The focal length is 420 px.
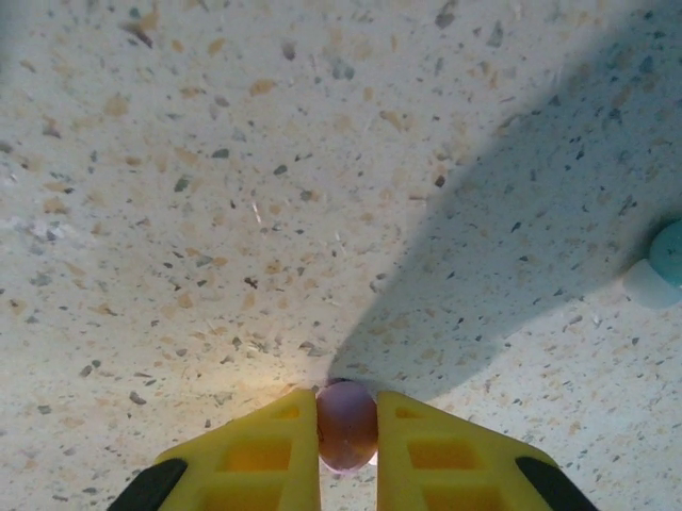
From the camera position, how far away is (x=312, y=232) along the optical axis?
78 mm

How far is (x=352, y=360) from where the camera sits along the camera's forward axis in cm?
9.5

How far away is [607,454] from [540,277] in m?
0.091

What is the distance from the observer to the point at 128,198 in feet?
0.221

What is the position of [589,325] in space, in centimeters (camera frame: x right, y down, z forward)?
(6.5, 1.7, 10.9)

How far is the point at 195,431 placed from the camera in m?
0.094

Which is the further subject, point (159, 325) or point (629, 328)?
point (629, 328)

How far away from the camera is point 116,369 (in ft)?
0.267

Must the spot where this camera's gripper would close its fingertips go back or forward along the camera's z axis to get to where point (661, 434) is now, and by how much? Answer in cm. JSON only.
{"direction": "forward", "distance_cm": 5.3}

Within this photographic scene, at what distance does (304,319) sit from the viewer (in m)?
0.087

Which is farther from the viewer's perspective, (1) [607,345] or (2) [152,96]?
(1) [607,345]

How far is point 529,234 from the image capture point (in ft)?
0.295

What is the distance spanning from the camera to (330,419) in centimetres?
8.8

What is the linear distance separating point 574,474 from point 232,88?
0.162 metres

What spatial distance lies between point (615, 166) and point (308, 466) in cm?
8.4

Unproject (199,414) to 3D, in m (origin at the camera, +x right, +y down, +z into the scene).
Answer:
(-0.032, 0.034, 0.092)

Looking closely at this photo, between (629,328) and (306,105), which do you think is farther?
(629,328)

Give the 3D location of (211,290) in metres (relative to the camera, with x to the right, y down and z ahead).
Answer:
(-0.025, 0.006, 0.078)

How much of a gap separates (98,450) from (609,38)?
13.0cm

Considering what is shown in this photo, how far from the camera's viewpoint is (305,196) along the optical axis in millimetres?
74

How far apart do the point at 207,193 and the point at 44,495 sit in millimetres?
81

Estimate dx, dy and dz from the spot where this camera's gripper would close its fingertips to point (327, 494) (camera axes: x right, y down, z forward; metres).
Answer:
(-0.006, 0.031, 0.023)

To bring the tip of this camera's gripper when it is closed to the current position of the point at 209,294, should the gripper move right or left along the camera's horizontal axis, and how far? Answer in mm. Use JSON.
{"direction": "left", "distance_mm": 27}

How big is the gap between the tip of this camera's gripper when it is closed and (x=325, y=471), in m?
0.029

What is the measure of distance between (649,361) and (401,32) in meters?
0.121
